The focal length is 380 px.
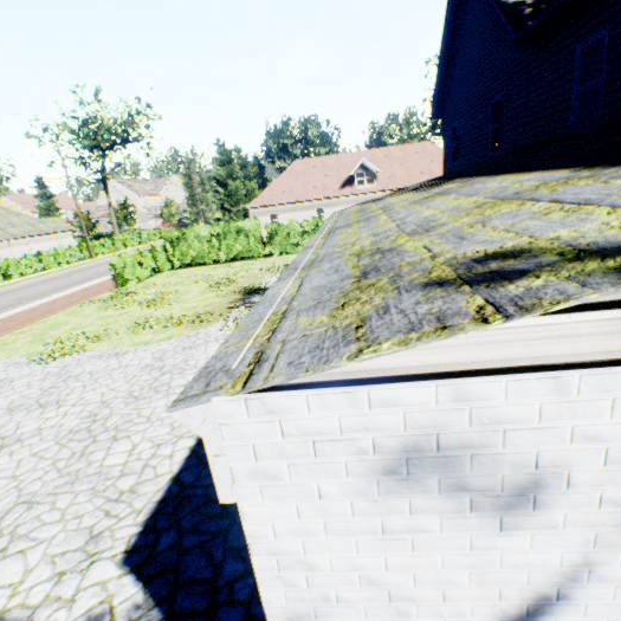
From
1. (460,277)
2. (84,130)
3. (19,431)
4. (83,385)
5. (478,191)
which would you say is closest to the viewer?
(460,277)

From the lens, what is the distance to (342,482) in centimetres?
117

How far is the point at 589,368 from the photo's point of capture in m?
0.97

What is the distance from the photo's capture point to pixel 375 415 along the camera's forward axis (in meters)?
1.08

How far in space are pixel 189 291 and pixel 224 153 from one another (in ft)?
86.0

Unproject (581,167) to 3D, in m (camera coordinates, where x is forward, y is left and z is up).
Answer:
(3.04, -2.21, 1.16)

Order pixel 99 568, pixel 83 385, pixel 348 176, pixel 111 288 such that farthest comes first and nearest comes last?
pixel 348 176 > pixel 111 288 > pixel 83 385 > pixel 99 568

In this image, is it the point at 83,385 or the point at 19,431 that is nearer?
the point at 19,431

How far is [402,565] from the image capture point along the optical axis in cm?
125

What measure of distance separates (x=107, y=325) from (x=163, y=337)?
415 centimetres

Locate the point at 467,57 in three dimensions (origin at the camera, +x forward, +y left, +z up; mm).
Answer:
(13892, -5751, 9186)

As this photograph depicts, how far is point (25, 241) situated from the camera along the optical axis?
47.9m

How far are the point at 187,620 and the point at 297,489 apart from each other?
4008mm

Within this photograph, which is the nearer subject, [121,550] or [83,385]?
[121,550]

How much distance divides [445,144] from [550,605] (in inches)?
789

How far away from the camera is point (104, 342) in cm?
1369

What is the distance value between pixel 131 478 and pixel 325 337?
6.39m

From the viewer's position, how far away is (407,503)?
45.9 inches

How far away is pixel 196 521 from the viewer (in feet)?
17.0

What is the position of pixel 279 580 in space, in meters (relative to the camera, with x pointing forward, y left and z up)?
(1.33, 0.11, -0.97)

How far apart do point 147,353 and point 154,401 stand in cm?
365

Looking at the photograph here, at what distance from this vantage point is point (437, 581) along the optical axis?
4.11ft

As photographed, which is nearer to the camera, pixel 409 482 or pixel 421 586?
pixel 409 482
